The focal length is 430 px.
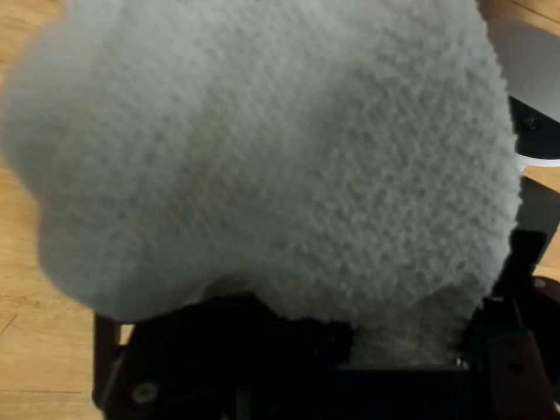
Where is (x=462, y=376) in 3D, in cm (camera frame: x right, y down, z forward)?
(3.6, 3.3, 8.5)

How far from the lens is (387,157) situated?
87 millimetres

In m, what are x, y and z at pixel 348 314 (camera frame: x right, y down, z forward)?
(0.015, 0.022, 0.092)

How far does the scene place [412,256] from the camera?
89mm

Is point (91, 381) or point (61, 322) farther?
point (91, 381)

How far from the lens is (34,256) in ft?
0.764

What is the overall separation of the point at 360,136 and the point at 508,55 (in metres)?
0.144

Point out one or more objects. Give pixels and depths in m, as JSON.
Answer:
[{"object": "towel", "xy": [272, 146], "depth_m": 0.088}]

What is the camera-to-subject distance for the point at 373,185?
87mm

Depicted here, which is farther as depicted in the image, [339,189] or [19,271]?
[19,271]

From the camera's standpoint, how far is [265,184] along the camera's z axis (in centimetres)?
8.8

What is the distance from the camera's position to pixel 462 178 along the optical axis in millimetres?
90

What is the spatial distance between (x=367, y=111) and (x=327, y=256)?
0.030 metres

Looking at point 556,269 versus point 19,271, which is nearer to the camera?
point 19,271

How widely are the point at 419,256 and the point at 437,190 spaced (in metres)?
0.014

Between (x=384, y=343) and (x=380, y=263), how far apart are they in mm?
19

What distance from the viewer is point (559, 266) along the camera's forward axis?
13.60 inches

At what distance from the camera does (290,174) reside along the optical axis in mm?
87
